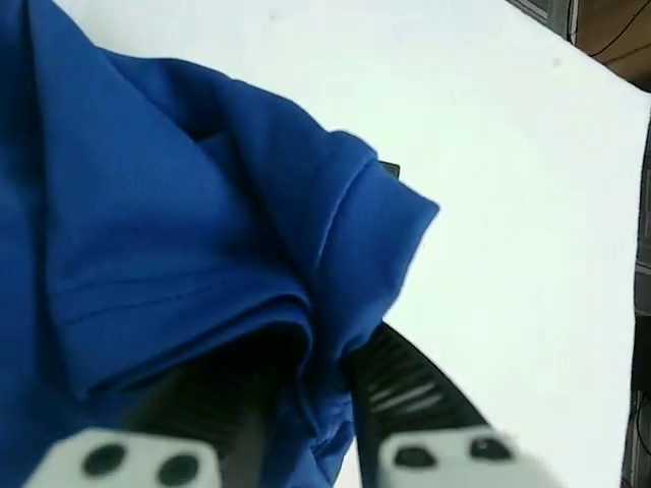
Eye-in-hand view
Input: Now determine: pixel (434, 471) or pixel (175, 90), which is farther from the camera?
Output: pixel (175, 90)
Input: Now determine: pixel (153, 80) or pixel (89, 140), which is farther from the camera?
Output: pixel (153, 80)
Input: Now determine: pixel (623, 126) or pixel (191, 379), which is farther from the camera?
Output: pixel (623, 126)
Input: Estimate the camera's range to pixel (466, 356). Use centimeters.
Output: about 26.7 centimetres
